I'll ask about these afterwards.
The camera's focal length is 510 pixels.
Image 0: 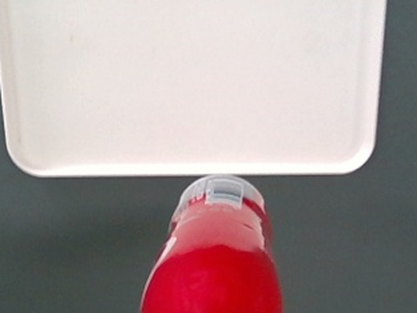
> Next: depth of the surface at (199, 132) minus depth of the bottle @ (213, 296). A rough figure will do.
around 38 centimeters
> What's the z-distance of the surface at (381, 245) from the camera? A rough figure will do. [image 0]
around 58 centimeters
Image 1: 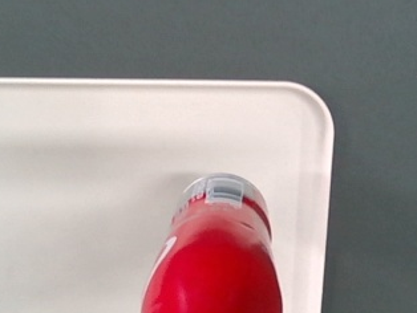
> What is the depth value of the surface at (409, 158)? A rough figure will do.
around 36 centimeters
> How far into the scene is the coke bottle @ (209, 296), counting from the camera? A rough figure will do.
around 15 centimeters
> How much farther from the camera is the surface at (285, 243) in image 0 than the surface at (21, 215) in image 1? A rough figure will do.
20 centimeters
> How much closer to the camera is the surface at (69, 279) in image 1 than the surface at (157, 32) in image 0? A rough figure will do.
14 centimeters
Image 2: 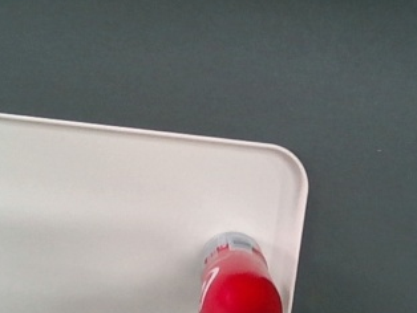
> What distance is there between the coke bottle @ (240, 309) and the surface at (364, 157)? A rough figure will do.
around 20 centimeters
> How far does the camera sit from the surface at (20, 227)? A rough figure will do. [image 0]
around 55 centimeters
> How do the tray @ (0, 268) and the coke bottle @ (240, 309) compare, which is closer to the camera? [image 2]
the coke bottle
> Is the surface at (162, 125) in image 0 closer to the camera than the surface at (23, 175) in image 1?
no
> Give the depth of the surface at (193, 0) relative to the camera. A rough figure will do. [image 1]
around 34 centimeters
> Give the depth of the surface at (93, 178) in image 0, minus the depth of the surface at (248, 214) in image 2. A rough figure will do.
13 centimeters
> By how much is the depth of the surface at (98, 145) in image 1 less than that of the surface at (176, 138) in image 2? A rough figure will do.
5 centimeters
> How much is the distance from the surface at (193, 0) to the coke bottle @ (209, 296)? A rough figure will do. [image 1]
around 23 centimeters
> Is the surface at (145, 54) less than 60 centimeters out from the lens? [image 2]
yes
